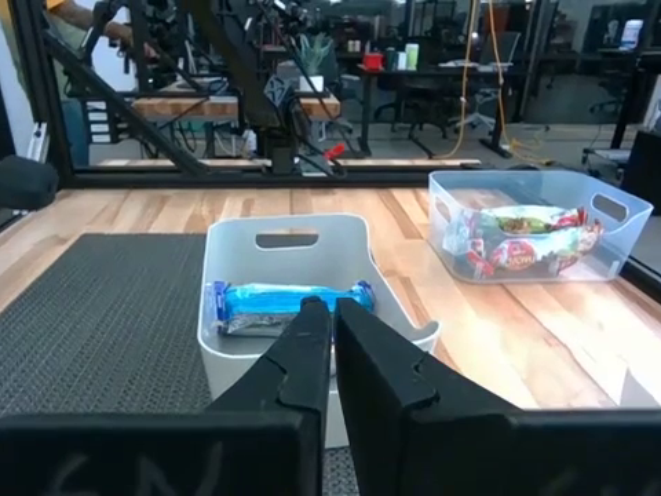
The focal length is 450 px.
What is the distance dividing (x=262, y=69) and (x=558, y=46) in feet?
12.696

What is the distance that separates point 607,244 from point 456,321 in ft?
0.634

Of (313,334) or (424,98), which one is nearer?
(313,334)

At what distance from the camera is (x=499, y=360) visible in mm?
365

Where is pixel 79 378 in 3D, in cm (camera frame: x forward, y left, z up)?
(31.6, 18.5, -9.6)

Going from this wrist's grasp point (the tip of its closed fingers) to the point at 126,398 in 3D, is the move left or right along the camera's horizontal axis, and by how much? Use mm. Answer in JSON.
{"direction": "left", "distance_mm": 145}

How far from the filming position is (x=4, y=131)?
2.559 meters

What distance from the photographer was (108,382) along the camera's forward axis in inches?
12.40

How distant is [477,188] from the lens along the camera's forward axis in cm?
59.4

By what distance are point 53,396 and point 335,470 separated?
7.96 inches

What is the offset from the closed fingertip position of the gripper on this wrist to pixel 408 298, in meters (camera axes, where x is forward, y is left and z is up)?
(0.335, -0.072, -0.030)

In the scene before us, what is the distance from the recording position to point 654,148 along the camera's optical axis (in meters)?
2.984

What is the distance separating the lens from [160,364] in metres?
0.335

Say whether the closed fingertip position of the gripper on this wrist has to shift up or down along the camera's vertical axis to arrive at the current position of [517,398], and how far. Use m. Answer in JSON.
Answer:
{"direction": "down", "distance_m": 0.088}

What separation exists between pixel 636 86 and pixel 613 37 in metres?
0.425

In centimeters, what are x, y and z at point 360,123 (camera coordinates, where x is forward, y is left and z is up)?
(366.7, -23.3, 101.0)

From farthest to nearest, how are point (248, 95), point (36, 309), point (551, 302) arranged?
point (248, 95), point (551, 302), point (36, 309)

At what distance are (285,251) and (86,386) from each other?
0.198 metres

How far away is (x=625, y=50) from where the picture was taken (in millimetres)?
3680

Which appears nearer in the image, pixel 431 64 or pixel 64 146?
pixel 64 146

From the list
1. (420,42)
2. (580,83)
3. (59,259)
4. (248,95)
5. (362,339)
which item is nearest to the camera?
(362,339)

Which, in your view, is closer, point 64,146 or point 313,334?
point 313,334

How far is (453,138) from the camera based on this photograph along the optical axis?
13.108 feet

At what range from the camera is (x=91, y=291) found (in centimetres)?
42.6

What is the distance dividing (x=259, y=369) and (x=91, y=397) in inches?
11.47

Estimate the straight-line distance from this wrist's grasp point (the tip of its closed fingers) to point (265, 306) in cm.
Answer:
25.1

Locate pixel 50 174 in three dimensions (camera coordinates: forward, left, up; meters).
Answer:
(0.355, 0.232, 0.061)
